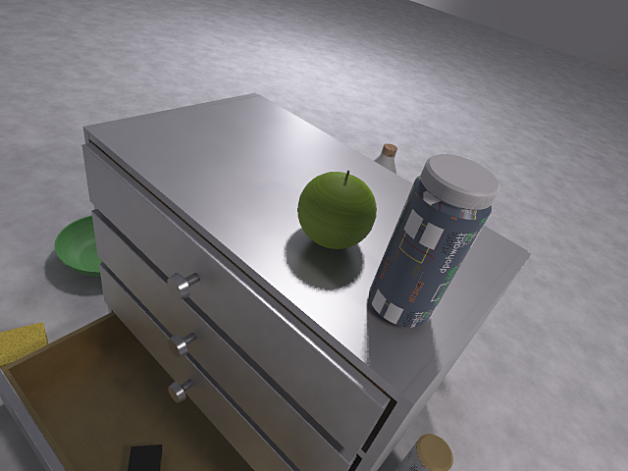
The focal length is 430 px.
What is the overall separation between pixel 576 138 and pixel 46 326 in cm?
238.3

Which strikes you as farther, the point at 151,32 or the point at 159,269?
the point at 151,32

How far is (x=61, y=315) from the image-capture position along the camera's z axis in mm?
791

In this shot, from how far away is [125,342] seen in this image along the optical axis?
0.759m

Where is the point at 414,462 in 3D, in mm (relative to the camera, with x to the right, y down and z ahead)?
(140, 317, 599)

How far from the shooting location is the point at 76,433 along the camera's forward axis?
630mm

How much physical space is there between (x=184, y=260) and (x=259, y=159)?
0.173 m

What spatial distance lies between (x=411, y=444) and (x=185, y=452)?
37.3 centimetres

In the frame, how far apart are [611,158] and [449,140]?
890mm

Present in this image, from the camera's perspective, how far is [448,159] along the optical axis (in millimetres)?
324

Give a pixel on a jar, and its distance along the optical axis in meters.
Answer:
(432,237), 0.316 meters

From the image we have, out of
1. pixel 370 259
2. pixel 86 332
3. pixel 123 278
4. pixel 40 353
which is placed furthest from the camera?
pixel 86 332

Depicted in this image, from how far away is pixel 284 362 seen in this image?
401 millimetres

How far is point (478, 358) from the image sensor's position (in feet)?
3.013

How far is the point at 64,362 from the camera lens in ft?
2.265

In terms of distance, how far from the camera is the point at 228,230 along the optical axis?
1.427 ft

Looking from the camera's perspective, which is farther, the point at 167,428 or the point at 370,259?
the point at 167,428

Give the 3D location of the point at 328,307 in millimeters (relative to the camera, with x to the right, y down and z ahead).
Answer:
(13, 64, 382)
